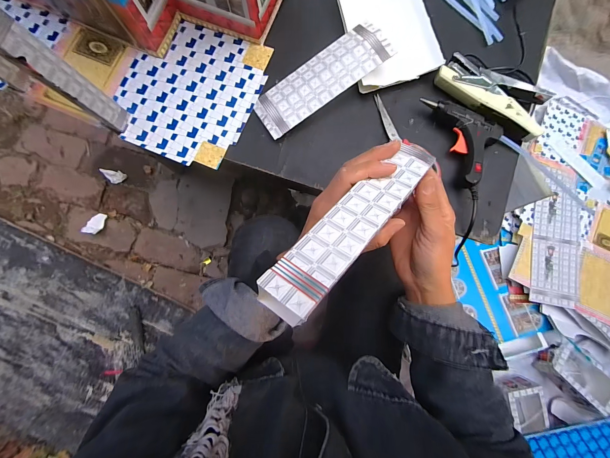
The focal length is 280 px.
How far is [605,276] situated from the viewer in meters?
0.818

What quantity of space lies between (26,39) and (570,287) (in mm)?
1232

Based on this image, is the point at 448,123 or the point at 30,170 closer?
the point at 448,123

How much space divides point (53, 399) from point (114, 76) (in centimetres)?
94.6

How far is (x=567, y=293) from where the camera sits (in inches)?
32.13

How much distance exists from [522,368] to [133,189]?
4.398ft

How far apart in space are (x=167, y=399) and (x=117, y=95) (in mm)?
440

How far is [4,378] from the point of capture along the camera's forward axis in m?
0.822

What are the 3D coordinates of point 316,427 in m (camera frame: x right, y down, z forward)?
(0.011, 0.197, 0.279)

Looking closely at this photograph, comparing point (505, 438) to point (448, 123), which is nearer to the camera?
point (505, 438)

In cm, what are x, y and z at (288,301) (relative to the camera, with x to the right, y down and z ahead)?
(-1.1, 4.8, 18.4)

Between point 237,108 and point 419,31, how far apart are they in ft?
0.983

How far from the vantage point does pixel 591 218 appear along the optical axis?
84.8 cm

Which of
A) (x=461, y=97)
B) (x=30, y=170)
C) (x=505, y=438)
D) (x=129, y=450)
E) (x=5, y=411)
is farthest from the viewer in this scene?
(x=30, y=170)

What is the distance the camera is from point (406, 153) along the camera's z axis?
0.275 m

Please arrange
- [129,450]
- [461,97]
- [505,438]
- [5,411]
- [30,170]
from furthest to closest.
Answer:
[30,170] > [5,411] > [461,97] > [505,438] > [129,450]

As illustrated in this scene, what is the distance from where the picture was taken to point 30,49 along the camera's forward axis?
0.284 metres

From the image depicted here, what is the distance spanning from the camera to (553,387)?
2.732 feet

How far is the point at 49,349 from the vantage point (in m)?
0.856

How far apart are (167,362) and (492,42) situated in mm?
639

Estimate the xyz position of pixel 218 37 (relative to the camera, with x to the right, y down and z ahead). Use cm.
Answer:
(-14.2, -31.3, 46.0)

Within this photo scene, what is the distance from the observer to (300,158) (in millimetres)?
426

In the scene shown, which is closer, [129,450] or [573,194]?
[129,450]
